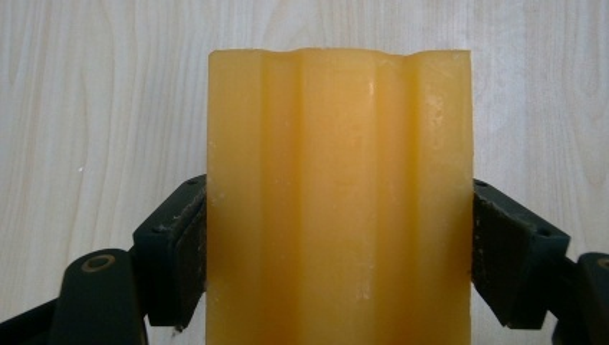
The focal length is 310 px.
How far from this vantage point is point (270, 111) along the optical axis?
7.7 centimetres

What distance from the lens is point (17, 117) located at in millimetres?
199

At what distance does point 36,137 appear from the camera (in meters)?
0.20

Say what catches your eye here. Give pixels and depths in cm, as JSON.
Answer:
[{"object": "orange block", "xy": [341, 194], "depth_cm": 7.4}]

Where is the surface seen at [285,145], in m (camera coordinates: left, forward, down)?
(0.005, 0.077, -0.007)

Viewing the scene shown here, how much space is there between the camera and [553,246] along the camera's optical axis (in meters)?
0.06

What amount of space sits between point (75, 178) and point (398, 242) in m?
0.20

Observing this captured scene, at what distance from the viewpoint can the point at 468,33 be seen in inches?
7.12

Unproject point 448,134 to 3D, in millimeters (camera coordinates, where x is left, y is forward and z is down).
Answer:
(-35, 77, -9)

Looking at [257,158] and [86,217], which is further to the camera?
[86,217]

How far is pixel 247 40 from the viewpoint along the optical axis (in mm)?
191

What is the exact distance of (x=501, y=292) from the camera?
72mm

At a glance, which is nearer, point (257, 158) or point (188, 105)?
point (257, 158)

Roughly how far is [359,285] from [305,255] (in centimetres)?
1.5

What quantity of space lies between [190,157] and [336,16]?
0.12 meters

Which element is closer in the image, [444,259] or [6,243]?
[444,259]

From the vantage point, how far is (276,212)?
7.6cm

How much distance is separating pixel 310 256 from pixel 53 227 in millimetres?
196
